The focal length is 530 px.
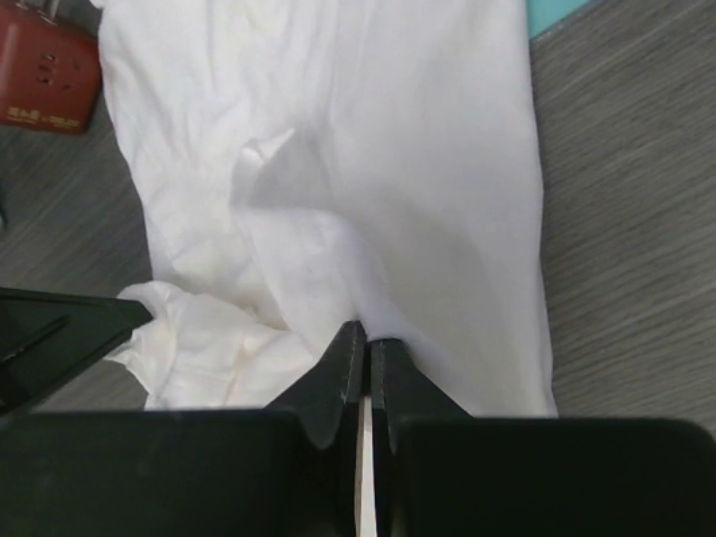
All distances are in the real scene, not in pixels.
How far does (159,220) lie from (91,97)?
93mm

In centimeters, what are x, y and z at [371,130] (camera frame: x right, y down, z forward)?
(0.6, -5.7, 21.9)

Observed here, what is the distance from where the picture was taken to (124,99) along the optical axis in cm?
29.4

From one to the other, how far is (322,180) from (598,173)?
0.362 ft

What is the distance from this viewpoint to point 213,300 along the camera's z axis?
0.852 feet

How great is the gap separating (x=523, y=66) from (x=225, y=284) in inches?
6.82

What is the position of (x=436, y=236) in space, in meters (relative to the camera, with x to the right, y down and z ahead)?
(0.031, -0.013, 0.210)

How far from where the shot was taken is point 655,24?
0.182 meters

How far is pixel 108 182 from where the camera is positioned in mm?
327

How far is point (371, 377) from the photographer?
0.106 metres

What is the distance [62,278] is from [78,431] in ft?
1.204

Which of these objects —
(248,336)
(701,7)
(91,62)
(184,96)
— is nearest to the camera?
(701,7)

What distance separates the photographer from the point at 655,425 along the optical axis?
0.034 meters

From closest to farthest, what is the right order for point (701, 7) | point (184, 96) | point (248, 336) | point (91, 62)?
point (701, 7) → point (248, 336) → point (184, 96) → point (91, 62)

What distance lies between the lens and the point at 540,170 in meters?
0.196

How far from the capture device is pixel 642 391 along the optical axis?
192 millimetres

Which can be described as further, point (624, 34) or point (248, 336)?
point (248, 336)

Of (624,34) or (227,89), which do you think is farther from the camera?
(227,89)

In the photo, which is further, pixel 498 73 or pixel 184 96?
pixel 184 96

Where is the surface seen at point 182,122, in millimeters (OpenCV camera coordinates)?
(-90, -75, 274)

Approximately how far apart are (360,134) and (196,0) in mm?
117

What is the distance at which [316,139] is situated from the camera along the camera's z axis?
0.234 metres

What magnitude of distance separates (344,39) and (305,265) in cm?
10.5
